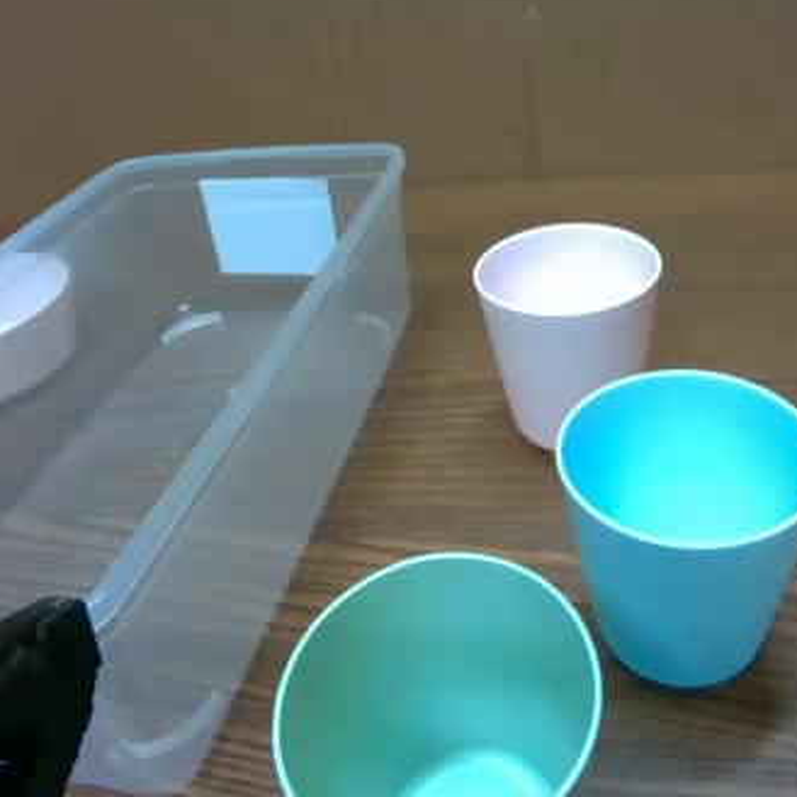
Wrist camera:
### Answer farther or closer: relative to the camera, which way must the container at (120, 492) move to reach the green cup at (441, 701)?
closer

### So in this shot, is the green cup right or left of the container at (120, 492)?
right

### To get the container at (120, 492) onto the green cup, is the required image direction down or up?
down

